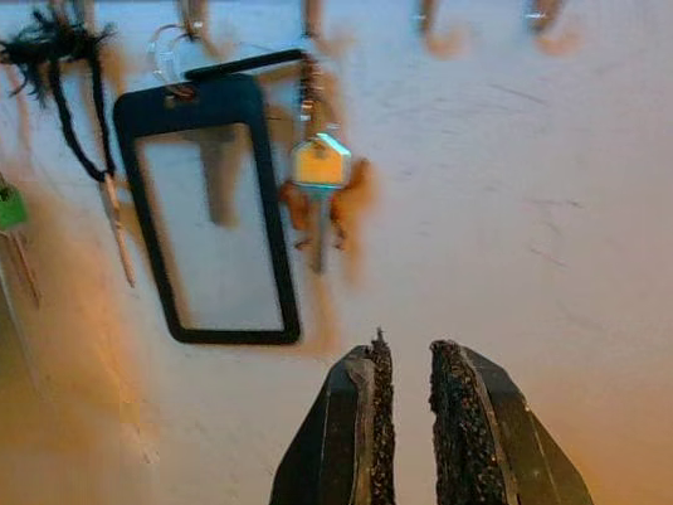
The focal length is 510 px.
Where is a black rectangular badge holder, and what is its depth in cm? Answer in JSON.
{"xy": [230, 100], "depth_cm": 18.5}
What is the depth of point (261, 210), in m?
0.200
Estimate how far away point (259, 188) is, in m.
0.197
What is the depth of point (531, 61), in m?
0.170
